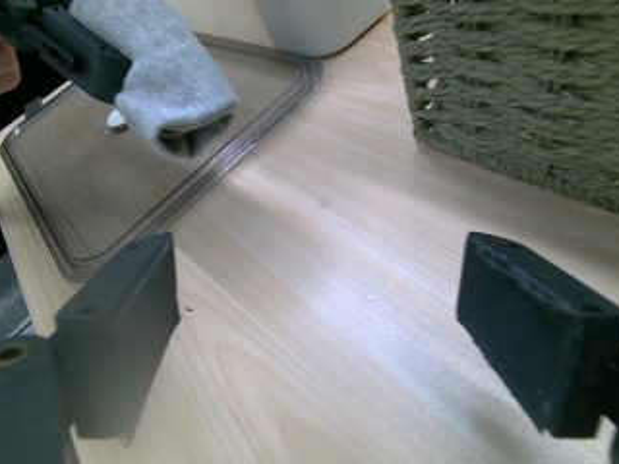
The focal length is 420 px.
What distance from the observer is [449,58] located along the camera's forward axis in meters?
0.156

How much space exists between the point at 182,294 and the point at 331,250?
2.94 inches

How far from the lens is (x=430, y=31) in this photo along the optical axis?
15.4cm

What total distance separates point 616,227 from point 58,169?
0.352m

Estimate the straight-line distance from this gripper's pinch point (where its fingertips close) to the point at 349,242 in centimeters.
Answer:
7.2

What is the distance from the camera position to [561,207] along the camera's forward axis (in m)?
0.159

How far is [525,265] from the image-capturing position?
0.082 meters

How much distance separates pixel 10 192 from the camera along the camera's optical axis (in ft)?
1.073

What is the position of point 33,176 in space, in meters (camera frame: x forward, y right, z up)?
(0.327, -0.225, 0.045)

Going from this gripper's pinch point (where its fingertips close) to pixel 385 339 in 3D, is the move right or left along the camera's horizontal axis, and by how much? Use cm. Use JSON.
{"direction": "right", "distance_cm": 2.6}

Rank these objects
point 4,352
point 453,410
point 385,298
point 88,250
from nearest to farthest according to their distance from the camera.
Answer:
point 4,352, point 453,410, point 385,298, point 88,250

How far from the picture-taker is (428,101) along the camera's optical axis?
18.5cm

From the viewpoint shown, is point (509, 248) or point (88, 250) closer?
point (509, 248)

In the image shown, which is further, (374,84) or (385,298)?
(374,84)

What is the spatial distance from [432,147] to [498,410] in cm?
11.5

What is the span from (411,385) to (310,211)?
0.093m

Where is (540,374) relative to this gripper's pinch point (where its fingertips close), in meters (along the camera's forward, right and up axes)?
(-0.037, 0.039, -0.019)

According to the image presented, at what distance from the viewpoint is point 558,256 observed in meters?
0.149

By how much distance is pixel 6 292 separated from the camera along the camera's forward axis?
4.341ft

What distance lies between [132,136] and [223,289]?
7.21 inches

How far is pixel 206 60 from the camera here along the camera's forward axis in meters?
0.168

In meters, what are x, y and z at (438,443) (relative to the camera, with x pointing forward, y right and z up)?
(0.126, 0.038, -0.062)

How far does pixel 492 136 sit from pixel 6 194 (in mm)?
357

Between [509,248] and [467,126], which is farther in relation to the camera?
[467,126]

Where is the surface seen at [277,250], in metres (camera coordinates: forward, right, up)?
(0.194, -0.015, -0.008)

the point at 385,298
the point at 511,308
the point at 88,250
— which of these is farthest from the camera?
the point at 88,250

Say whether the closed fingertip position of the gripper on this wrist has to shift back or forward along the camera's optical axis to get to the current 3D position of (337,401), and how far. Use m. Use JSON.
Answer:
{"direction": "forward", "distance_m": 0.030}
